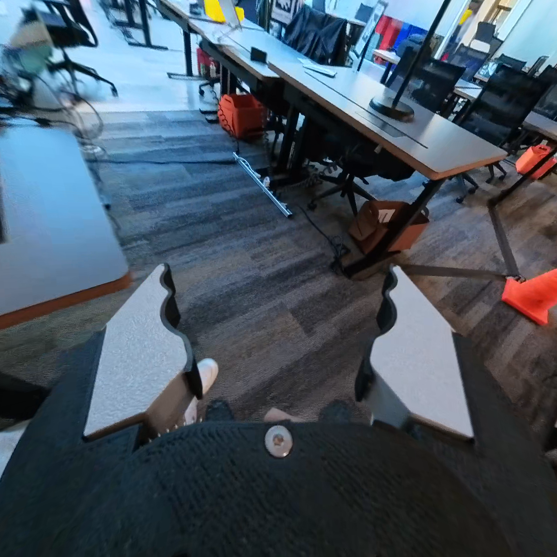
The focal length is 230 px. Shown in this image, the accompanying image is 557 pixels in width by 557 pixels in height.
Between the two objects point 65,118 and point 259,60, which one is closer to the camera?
point 65,118

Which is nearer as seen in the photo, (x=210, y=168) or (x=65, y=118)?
(x=65, y=118)

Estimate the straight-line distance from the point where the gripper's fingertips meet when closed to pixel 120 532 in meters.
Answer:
0.130

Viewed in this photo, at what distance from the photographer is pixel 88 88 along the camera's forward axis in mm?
2405

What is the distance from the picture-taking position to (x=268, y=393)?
1057 mm

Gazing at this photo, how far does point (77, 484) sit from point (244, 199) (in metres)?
1.944

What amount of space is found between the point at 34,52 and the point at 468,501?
1.179m

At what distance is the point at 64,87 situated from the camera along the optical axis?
7.499 feet

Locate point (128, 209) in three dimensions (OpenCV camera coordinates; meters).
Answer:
(-0.993, -0.455, 1.543)

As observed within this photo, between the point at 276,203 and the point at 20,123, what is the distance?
4.700 ft

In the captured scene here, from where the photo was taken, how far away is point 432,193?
1.254 metres

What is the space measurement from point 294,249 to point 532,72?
5.315 meters

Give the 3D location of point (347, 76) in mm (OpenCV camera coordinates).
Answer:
(448, -1316, 1524)

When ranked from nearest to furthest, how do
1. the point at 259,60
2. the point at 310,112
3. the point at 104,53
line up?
the point at 310,112, the point at 259,60, the point at 104,53

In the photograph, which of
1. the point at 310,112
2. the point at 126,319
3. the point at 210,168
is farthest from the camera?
the point at 210,168

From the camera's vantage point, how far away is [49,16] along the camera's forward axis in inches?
75.69

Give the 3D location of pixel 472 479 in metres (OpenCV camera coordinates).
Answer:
(0.040, 0.041, 0.048)

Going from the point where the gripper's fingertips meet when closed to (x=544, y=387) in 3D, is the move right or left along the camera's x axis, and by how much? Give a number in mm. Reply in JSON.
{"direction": "right", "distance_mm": 1561}

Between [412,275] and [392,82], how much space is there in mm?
1371

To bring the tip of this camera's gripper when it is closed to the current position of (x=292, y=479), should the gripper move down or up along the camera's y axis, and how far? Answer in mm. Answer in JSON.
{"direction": "down", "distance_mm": 53}

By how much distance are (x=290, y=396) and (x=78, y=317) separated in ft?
3.428

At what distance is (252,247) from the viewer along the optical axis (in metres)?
1.571

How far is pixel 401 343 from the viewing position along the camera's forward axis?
77 millimetres

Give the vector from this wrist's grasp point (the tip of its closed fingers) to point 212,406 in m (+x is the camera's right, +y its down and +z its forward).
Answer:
(-0.276, 0.545, 0.820)

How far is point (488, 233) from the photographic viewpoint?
229.9 centimetres

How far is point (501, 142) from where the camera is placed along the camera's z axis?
83.72 inches

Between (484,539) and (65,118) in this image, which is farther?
(65,118)
